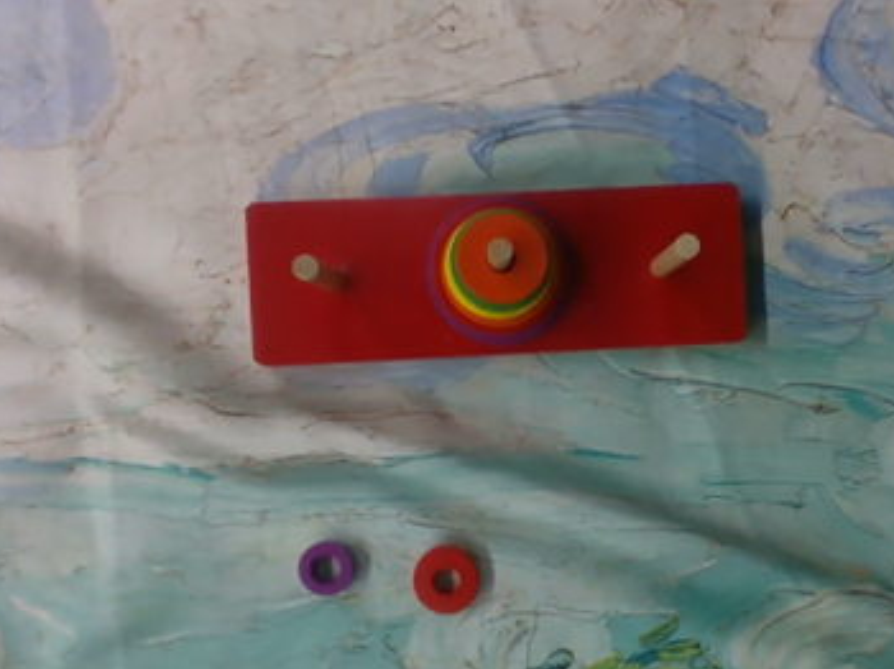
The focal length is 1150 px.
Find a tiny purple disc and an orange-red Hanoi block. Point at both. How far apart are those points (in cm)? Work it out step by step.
Tiny purple disc: pixel (328, 557), depth: about 42.0 cm
Orange-red Hanoi block: pixel (481, 277), depth: about 37.3 cm
Offset in the image plane: about 11.4 cm
Depth offset = 42.0 - 37.3 = 4.7 cm
Straight-line distance = sqrt(offset in the image plane^2 + depth offset^2) = sqrt(11.4^2 + 4.7^2) = 12.3 cm
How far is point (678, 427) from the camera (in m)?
0.430
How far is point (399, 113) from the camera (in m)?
0.428
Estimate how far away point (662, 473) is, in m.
0.429
